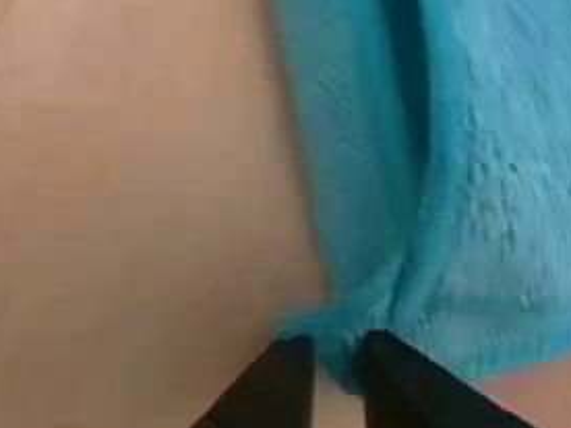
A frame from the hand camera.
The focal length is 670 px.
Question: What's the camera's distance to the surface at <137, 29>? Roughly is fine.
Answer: about 0.09 m

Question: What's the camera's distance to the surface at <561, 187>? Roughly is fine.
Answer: about 0.12 m

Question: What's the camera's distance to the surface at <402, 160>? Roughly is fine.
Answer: about 0.11 m

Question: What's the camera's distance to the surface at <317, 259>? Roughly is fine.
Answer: about 0.10 m

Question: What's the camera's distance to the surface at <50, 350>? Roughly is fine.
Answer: about 0.09 m

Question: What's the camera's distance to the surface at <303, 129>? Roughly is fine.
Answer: about 0.10 m

